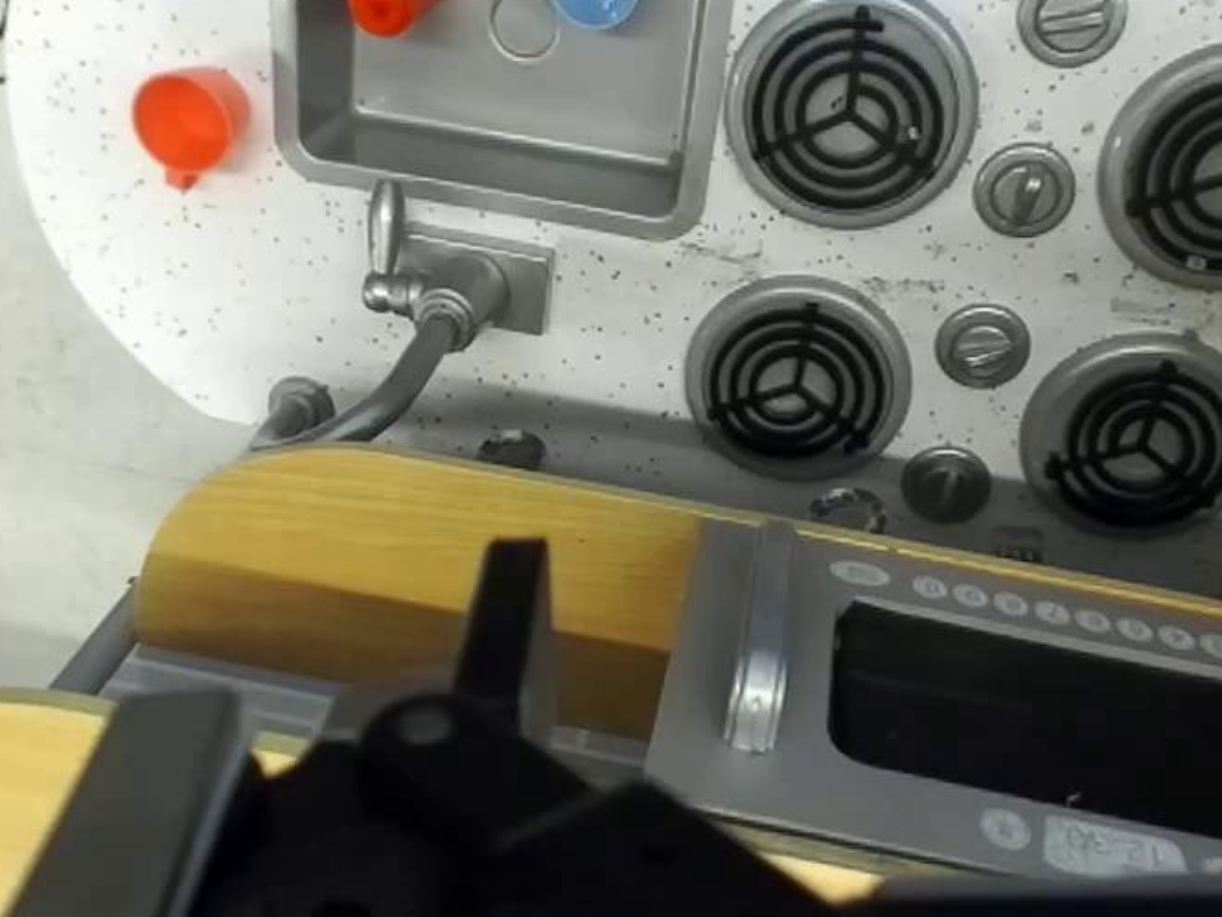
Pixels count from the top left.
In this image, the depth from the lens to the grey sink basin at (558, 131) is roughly 80.5 cm.
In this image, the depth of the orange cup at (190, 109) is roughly 71.5 cm.
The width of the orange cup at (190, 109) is 5.9 cm.
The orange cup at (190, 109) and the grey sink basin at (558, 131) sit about 20.7 cm from each other.
